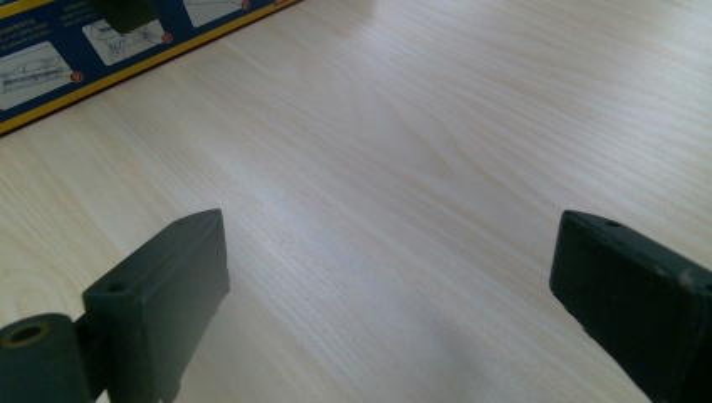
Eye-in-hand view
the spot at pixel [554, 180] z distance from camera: 177 mm.
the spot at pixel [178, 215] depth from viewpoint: 161 mm.
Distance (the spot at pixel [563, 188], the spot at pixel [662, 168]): 57 mm.
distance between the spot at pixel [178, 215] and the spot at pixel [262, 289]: 53 mm.
